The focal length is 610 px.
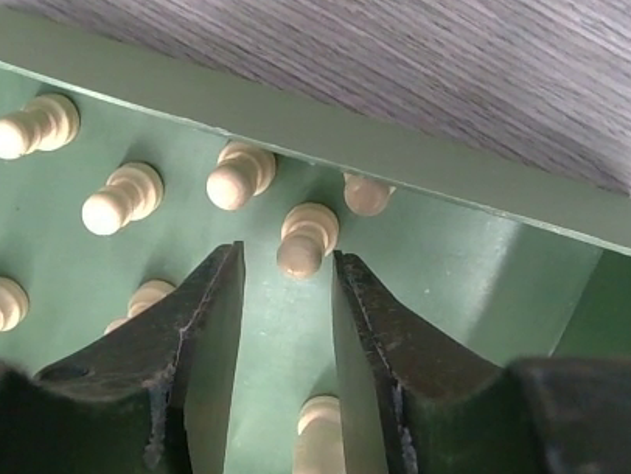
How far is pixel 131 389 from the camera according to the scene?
0.063 meters

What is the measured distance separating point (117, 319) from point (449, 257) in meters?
0.105

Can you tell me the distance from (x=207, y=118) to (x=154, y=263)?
8.5cm

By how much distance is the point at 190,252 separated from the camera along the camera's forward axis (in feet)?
0.602

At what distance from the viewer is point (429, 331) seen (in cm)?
9.5

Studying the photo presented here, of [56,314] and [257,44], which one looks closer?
[257,44]

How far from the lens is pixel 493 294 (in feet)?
0.582

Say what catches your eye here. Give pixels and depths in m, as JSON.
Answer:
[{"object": "cream pawn", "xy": [308, 240], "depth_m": 0.153}]

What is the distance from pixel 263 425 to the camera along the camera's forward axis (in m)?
0.204

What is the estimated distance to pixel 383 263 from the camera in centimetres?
17.8

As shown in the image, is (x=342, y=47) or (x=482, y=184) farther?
(x=342, y=47)

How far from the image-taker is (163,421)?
66 millimetres

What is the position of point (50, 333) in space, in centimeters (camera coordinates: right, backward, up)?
(-8.8, -20.1, -3.2)

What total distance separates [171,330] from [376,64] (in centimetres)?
9.6

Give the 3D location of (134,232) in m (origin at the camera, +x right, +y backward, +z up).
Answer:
(-0.055, -0.183, 0.002)

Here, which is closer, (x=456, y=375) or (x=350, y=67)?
(x=456, y=375)

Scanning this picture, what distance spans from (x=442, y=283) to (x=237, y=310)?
2.59 inches

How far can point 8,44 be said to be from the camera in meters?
0.123
